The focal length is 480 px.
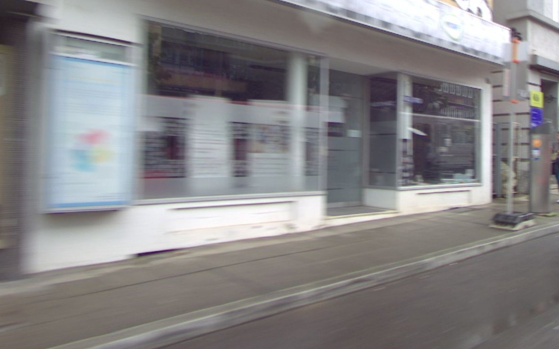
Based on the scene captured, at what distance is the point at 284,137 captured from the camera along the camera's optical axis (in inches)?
308

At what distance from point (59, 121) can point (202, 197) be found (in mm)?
1975

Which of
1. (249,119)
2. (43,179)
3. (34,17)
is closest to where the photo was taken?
(34,17)

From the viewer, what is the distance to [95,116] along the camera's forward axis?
523 centimetres

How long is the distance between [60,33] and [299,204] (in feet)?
12.9

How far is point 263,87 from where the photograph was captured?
39.8 feet

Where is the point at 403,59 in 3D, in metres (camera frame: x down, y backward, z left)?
(-2.09, -8.83, -2.35)

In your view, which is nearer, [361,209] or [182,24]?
[182,24]

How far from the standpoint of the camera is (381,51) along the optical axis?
839 cm

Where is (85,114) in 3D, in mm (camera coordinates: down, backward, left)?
(-619, -5167, 2052)

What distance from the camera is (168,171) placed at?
6.10 metres

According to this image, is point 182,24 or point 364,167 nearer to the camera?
point 182,24

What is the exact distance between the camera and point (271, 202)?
705 centimetres

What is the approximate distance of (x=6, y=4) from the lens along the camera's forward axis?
441 centimetres

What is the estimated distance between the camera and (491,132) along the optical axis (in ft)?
42.7

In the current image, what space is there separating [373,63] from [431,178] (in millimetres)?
4150

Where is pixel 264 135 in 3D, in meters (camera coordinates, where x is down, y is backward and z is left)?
(-0.61, -7.76, 0.23)

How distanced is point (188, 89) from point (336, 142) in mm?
3541

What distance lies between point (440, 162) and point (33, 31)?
28.9 feet

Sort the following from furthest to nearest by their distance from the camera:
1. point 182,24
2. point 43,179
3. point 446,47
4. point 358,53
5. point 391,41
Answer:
point 446,47, point 391,41, point 358,53, point 182,24, point 43,179

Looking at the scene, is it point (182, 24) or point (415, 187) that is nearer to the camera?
point (182, 24)

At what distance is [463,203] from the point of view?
10208mm

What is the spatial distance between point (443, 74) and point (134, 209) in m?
6.81
